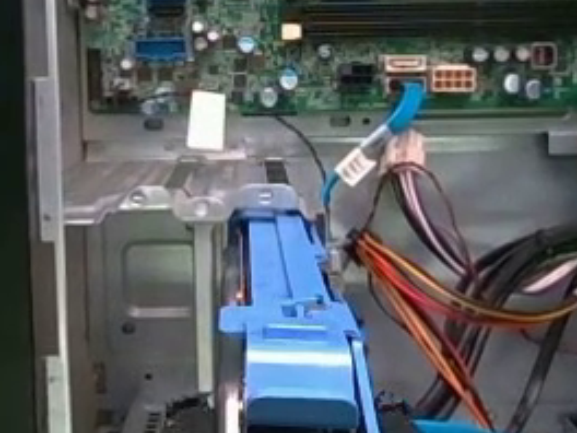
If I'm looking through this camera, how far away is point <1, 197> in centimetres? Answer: 22.5 cm
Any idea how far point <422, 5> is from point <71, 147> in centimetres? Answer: 16.1 cm
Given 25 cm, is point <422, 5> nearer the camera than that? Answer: nope
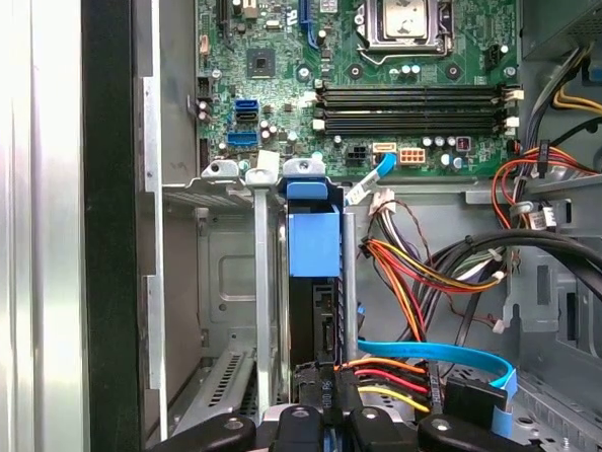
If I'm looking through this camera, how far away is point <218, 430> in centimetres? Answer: 10.1 cm
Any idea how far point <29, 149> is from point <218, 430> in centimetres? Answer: 32.2 cm
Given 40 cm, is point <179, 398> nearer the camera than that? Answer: yep
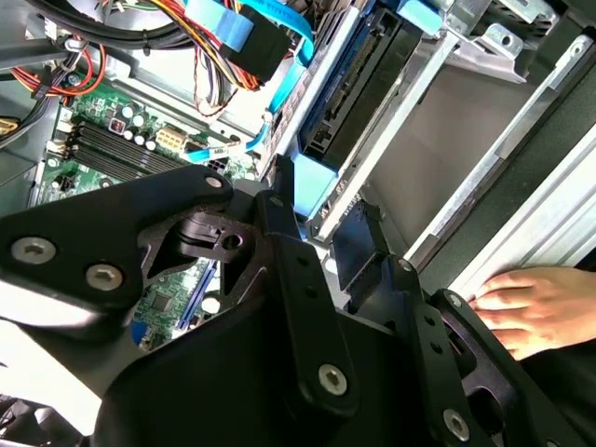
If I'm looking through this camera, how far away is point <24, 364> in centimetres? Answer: 6.3 cm
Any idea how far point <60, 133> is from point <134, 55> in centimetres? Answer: 8.1 cm
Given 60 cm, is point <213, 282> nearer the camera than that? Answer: yep
